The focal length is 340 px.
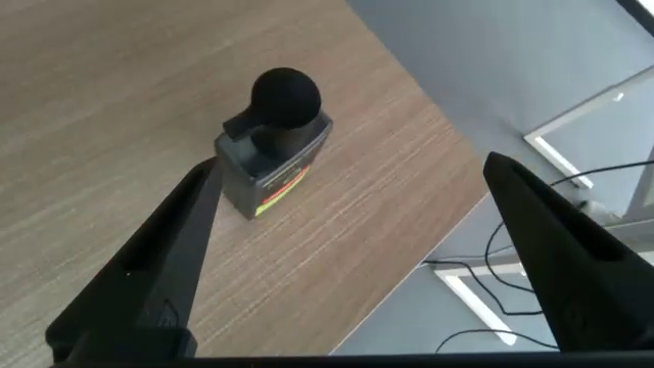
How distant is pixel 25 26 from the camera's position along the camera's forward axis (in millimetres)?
257

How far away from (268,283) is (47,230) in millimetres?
157

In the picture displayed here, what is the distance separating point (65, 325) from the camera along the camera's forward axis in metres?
0.062

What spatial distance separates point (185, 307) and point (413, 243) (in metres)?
0.245

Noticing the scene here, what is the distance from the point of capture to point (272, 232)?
10.62 inches

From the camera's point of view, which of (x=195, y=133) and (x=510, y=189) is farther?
(x=195, y=133)

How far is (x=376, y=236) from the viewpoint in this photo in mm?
294

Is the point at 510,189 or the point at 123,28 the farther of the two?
the point at 123,28

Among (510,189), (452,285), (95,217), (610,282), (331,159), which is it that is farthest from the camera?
(452,285)

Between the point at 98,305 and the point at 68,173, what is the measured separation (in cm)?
22.7

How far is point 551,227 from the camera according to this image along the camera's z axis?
85 mm

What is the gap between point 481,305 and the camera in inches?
46.21

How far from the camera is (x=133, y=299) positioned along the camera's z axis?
0.067 metres

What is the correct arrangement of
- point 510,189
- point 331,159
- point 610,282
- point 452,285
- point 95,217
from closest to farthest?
point 610,282
point 510,189
point 95,217
point 331,159
point 452,285

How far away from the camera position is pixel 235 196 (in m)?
0.236

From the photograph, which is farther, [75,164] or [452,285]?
[452,285]

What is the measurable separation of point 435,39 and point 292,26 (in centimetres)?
133.4

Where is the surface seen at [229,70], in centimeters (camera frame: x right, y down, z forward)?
(-8.7, -10.2, 29.9)

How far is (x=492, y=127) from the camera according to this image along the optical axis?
1431mm

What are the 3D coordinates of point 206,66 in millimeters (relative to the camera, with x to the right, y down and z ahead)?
(-105, -103, 293)

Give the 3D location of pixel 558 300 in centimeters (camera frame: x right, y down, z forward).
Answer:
(5.8, 2.9, 8.2)

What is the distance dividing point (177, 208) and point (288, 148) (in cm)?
8.6

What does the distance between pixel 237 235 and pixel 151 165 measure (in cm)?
8.6
